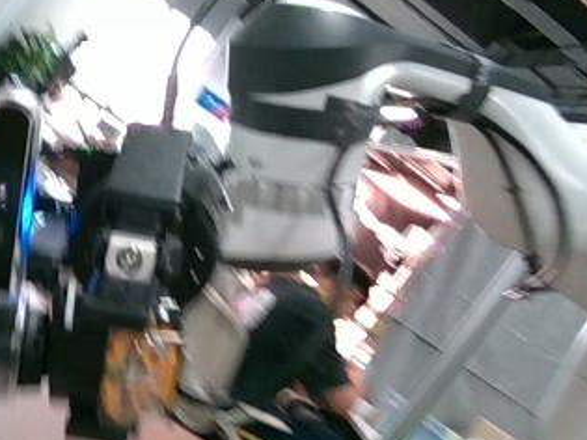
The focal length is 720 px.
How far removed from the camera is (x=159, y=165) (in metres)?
0.387

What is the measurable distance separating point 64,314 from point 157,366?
0.051 meters

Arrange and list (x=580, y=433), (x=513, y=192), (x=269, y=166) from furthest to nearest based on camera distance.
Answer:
1. (x=580, y=433)
2. (x=513, y=192)
3. (x=269, y=166)

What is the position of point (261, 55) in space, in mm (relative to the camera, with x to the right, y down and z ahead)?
(-22, -109, 481)

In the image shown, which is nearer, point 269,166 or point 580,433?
point 269,166

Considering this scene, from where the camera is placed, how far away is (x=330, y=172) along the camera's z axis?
19.27 inches

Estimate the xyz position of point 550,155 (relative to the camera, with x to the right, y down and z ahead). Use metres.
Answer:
(0.188, -0.048, 0.566)

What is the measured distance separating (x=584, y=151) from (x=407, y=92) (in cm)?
15.3

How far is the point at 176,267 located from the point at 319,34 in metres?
0.194

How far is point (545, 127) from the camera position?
22.21 inches

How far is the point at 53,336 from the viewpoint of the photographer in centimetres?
32.6

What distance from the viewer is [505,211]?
0.607 meters

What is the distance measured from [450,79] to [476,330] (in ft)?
4.299

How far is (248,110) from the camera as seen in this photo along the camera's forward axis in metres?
0.485

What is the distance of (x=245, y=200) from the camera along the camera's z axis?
484 millimetres

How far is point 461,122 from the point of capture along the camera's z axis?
1.855 ft

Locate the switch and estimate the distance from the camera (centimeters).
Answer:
(136,373), 33.8 centimeters

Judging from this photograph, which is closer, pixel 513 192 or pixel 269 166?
pixel 269 166
